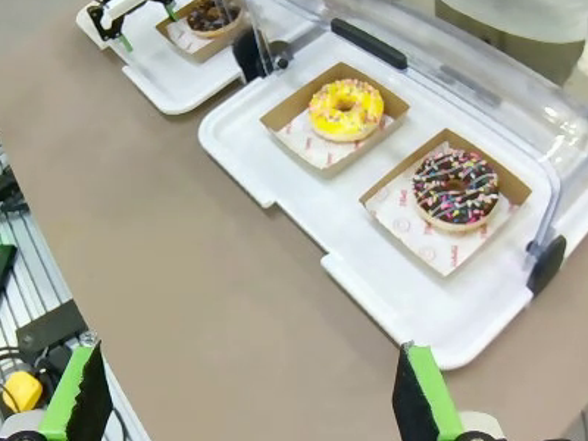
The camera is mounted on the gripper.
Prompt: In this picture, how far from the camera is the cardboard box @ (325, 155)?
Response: 0.628 m

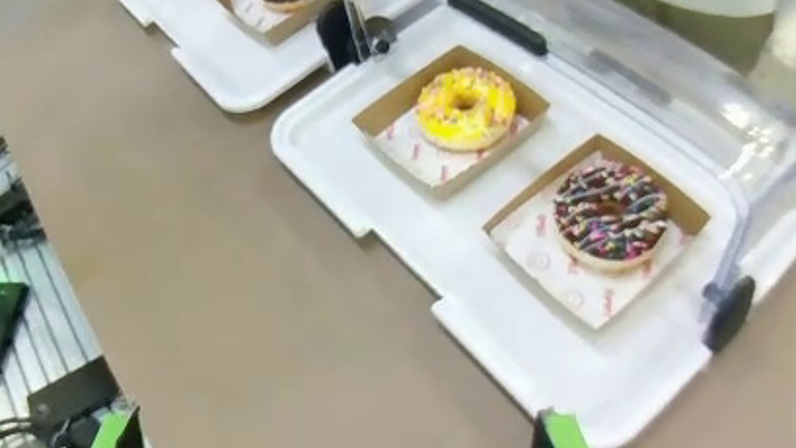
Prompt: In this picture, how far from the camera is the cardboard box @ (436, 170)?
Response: 0.627 m

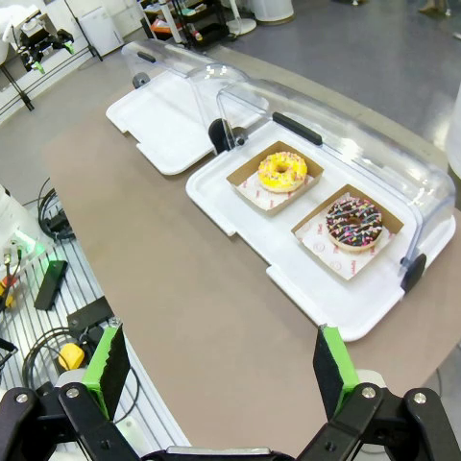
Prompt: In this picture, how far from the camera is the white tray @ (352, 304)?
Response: 0.478 m

